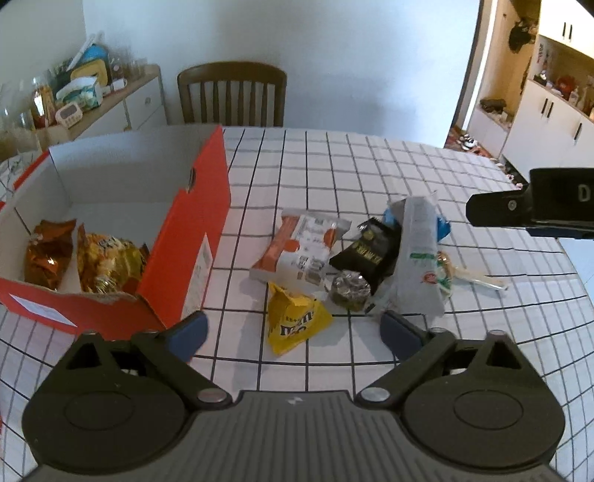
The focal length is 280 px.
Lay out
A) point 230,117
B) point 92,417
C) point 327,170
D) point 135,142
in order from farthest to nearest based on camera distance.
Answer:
point 230,117
point 327,170
point 135,142
point 92,417

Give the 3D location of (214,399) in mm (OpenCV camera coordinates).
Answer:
(-19, 36, 58)

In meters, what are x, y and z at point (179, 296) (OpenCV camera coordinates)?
(-0.080, 0.034, 0.181)

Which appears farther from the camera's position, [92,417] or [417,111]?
[417,111]

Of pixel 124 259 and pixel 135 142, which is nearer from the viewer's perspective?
pixel 124 259

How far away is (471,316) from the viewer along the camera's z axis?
0.239 metres

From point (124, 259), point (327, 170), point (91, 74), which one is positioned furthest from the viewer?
point (91, 74)

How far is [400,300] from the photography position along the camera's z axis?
0.743 ft

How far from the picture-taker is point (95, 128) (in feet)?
1.799

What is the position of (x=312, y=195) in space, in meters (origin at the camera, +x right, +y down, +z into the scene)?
(0.025, -0.067, 0.354)

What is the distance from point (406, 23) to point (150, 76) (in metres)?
0.995

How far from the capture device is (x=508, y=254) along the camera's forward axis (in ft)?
0.981

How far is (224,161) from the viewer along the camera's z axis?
0.284 metres

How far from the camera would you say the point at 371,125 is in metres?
1.081

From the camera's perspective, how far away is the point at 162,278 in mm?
153

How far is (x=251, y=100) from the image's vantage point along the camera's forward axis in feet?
3.087

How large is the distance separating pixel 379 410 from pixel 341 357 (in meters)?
0.171

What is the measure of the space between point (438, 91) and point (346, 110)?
1.396ft

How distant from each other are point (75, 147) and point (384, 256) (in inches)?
15.81

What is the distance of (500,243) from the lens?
0.314m

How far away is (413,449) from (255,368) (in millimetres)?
183

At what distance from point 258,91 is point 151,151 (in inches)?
30.88

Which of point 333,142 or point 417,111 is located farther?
point 417,111
